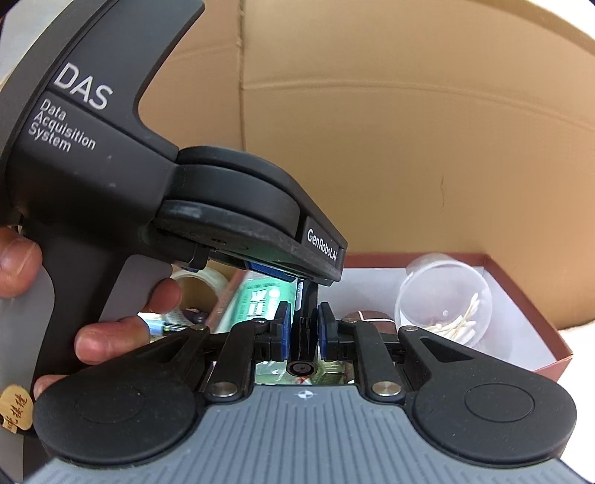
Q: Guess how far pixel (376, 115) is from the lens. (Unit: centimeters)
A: 24.1 cm from the camera.
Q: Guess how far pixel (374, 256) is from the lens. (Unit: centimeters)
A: 29.3 cm from the camera.
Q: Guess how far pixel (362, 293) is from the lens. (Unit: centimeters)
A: 29.7 cm from the camera.
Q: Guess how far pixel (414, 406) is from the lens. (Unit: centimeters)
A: 5.0 cm from the camera.
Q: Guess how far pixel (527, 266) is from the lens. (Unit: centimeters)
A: 27.3 cm from the camera.
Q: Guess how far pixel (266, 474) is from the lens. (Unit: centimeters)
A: 3.4 cm from the camera.
